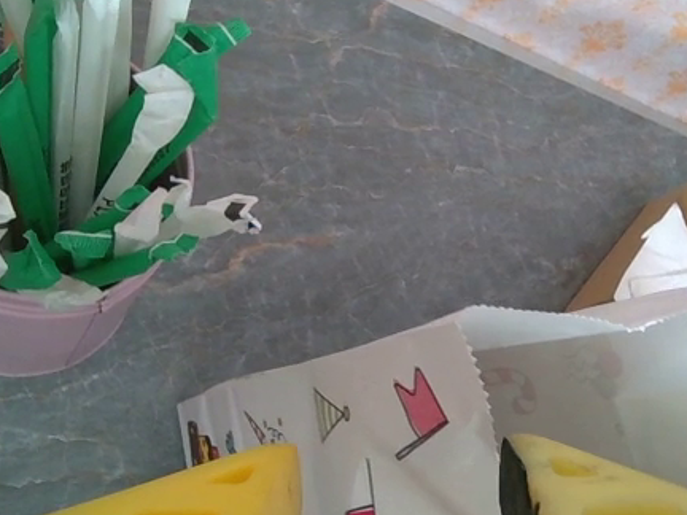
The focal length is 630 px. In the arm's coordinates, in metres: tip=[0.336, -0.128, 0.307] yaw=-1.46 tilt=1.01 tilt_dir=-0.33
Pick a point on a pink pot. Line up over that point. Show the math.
Pink pot: at (18, 317)
Going straight down, the gripper lands at: (91, 503)
Offset right in the image ≈ -0.053 m
Offset up in the image ≈ 0.057 m
Image right, in the arm's axes = (cos(yaw), sin(yaw)) = (cos(-1.46), sin(-1.46)) = (0.111, -0.994)
Image up, in the arm's axes = (-sin(yaw), cos(yaw)) = (0.994, 0.111)
Move = offset right · image right + offset up · image up = -0.053 · (0.111, -0.994) + 0.057 · (0.994, 0.111) = (0.051, 0.059) m
New position = tip + move = (0.336, -0.128) + (0.051, 0.059) = (0.387, -0.069) m
Length of the move = √(0.051² + 0.059²) = 0.078 m
Lined up already (within 0.02 m)? 0.078 ≥ 0.02, so no
